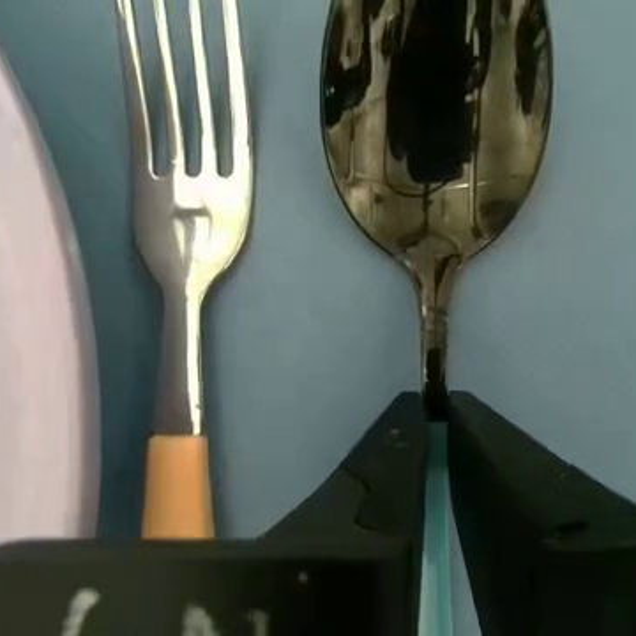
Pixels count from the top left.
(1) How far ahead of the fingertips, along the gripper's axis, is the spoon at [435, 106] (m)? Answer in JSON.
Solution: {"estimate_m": 0.014}
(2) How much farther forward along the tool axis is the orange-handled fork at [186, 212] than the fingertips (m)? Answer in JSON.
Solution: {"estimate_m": 0.017}
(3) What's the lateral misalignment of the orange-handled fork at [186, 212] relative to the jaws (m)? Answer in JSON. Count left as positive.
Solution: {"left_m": 0.049}
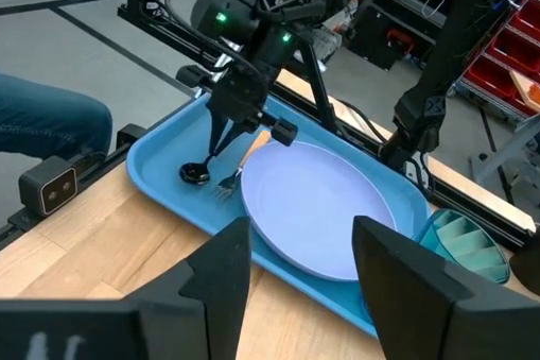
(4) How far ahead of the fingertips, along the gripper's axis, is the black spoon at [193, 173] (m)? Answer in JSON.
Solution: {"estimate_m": 0.340}
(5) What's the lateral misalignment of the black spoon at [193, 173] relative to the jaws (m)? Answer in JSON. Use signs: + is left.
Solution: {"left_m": 0.112}
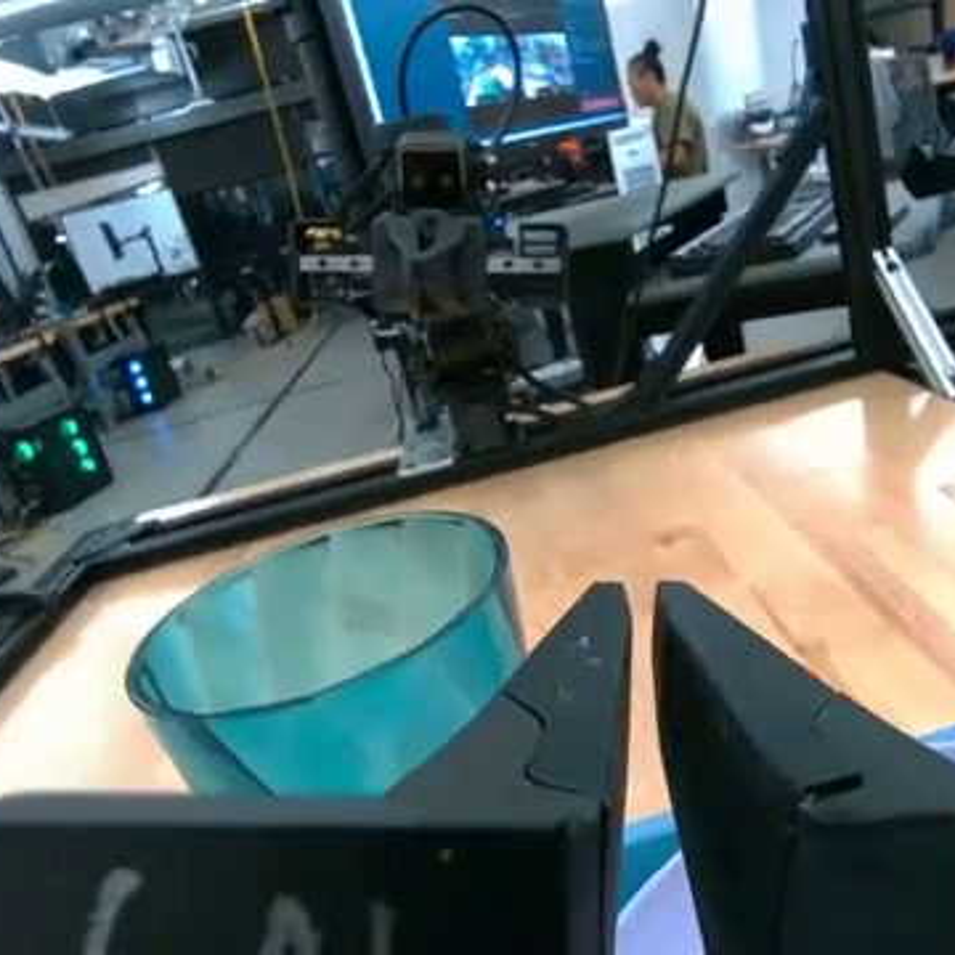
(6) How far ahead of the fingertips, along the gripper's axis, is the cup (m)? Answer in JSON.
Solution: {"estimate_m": 0.109}
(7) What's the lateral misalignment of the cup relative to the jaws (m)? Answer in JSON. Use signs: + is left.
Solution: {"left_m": 0.072}
